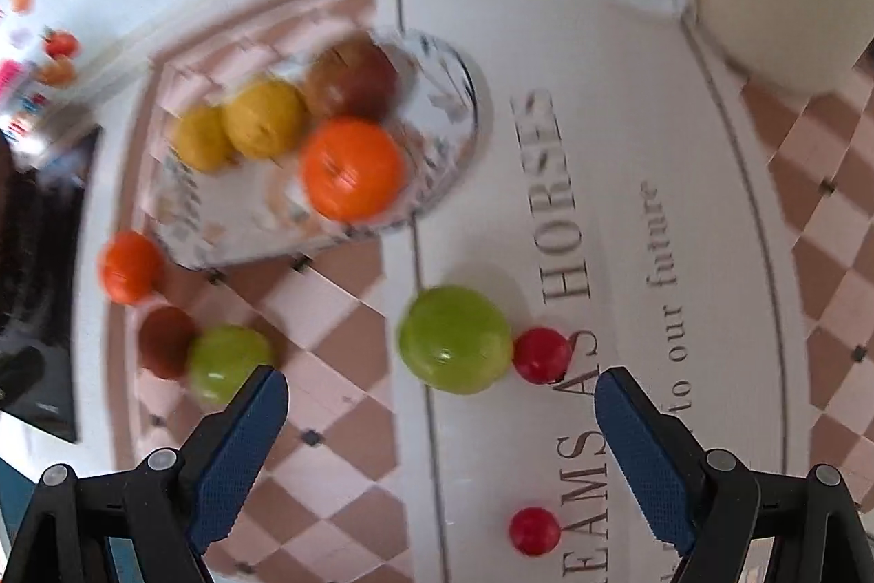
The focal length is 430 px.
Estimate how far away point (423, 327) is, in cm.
20.8
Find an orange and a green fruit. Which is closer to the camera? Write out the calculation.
Orange: at (352, 164), depth ≈ 23.0 cm
Green fruit: at (455, 338), depth ≈ 20.2 cm
Comparison: 20.2 < 23.0
Answer: green fruit
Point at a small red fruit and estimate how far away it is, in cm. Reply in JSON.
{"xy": [536, 531], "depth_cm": 19.4}
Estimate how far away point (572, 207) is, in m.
0.251
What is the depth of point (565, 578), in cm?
19.9
